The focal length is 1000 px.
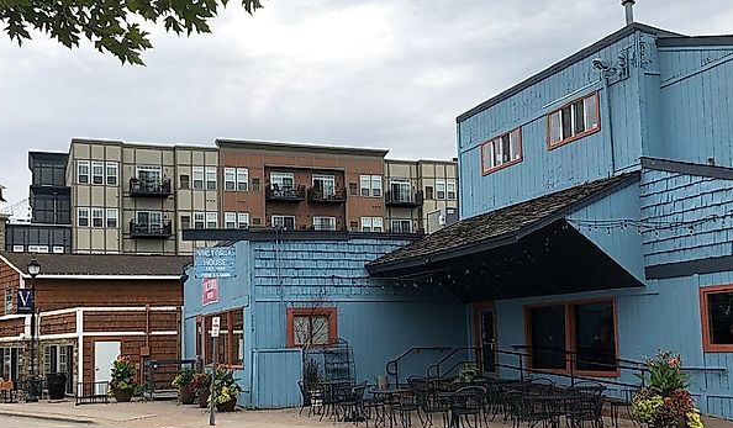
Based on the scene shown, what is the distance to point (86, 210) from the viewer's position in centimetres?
6967

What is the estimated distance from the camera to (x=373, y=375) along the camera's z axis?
81.9 ft

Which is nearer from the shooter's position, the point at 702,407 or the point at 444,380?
the point at 702,407

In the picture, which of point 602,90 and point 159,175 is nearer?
point 602,90

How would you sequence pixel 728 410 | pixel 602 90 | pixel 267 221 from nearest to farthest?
pixel 728 410 → pixel 602 90 → pixel 267 221

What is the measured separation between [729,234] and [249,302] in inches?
452

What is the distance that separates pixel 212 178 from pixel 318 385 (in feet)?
168

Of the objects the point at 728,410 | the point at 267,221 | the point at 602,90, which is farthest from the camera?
the point at 267,221

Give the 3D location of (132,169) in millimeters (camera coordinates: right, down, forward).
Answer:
(-16829, -3196, 71233)

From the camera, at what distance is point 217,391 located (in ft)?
79.5

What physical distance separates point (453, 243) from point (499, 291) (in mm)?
2837

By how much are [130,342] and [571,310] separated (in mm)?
16970

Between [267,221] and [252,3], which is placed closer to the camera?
[252,3]

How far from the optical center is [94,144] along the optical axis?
70.3 metres

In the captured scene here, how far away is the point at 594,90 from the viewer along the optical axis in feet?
71.1

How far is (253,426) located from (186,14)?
1526cm

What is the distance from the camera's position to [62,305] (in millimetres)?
36083

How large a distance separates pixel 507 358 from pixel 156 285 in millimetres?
16936

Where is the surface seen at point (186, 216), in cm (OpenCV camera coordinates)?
(-1298, 18, 7179)

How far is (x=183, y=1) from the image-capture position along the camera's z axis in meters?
6.29

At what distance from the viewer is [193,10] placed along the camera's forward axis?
6.35m

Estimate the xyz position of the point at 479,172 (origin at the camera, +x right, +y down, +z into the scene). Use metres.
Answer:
(2.98, -1.11, 26.67)

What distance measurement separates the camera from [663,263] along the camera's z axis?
18.9 meters
